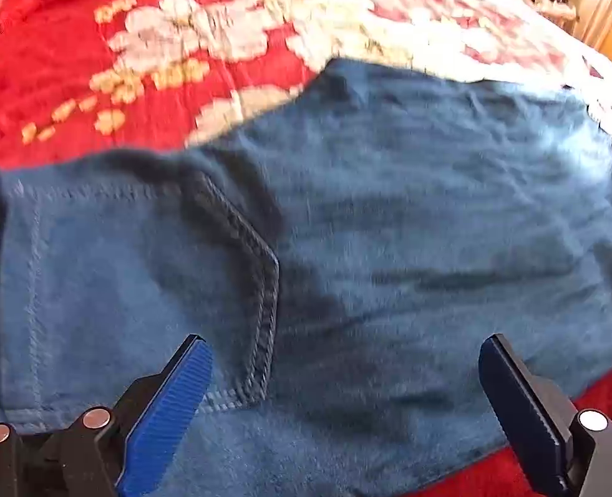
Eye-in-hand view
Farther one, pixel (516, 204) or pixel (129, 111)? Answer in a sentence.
Depth comparison of pixel (516, 204) and pixel (129, 111): the farther is pixel (129, 111).
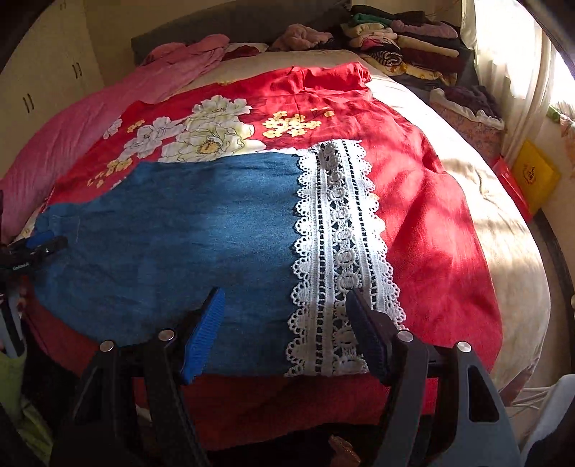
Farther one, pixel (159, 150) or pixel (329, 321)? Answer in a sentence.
Depth comparison of pixel (159, 150) and pixel (329, 321): the farther is pixel (159, 150).
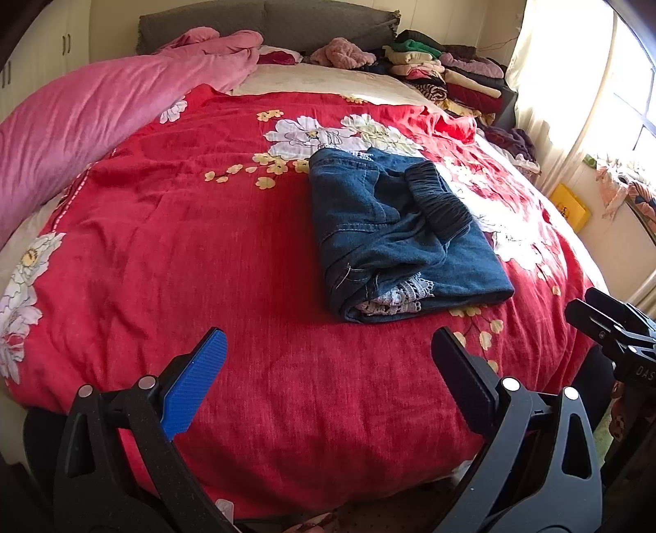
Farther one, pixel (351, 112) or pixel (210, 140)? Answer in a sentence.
Depth comparison of pixel (351, 112) and pixel (210, 140): the farther is pixel (351, 112).
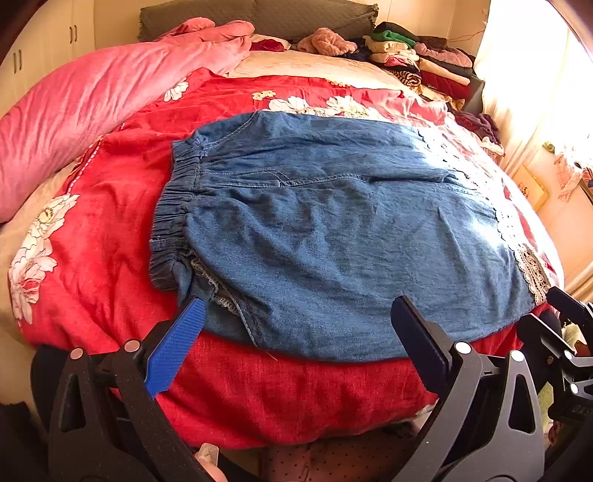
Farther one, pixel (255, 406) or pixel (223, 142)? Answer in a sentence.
Depth comparison of pixel (255, 406) and pixel (223, 142): the farther is pixel (223, 142).
